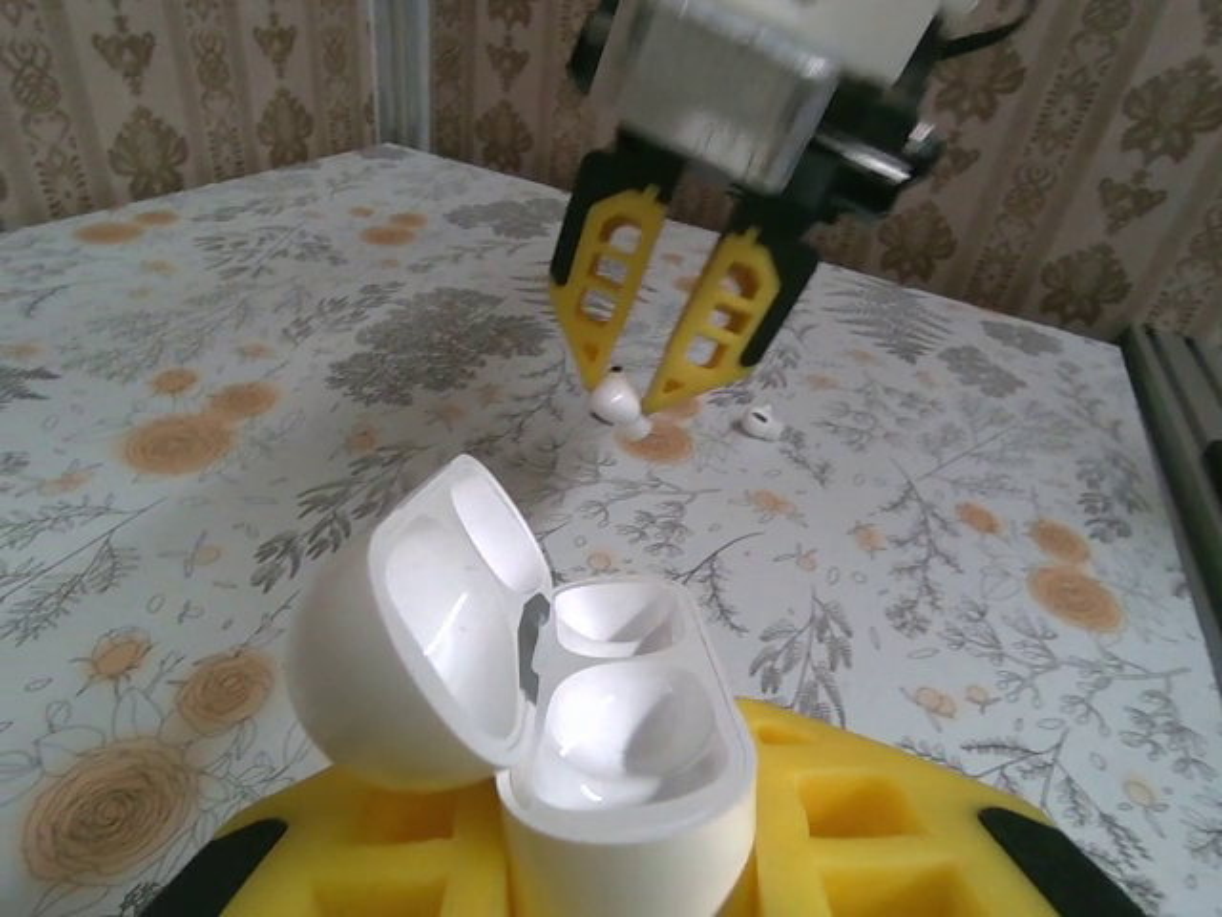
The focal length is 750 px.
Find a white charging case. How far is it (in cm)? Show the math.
Position in the image: (434, 673)
Edge pixels: (349, 544), (742, 867)
Apparent size = sqrt((742 - 349)^2 + (867 - 544)^2) = 509 px
Actual size: about 3.9 cm
Depth = focal length * actual size / apparent size = 750 * 3.9 / 509 = 5.7 cm
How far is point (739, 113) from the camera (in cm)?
13.2
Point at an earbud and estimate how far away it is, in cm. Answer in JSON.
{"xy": [613, 402], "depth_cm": 22.4}
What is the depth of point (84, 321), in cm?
40.0
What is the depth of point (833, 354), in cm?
49.4
